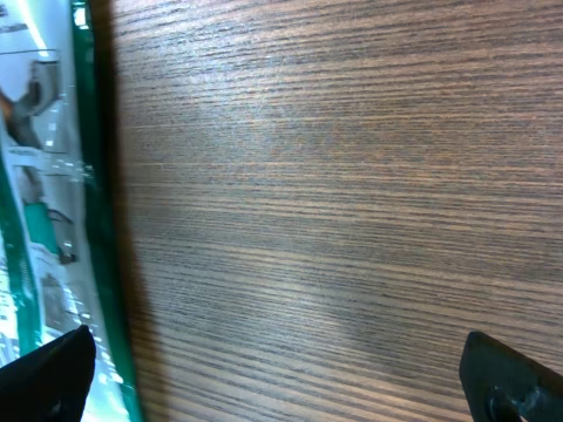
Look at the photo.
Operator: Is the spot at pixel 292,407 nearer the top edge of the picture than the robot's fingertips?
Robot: no
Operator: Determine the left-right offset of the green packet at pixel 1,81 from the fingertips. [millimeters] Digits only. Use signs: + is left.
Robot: +118
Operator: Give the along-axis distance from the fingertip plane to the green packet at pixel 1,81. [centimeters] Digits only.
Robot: 10
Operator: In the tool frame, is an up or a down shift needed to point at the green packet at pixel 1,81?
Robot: up
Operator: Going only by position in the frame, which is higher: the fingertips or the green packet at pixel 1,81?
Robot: the green packet at pixel 1,81
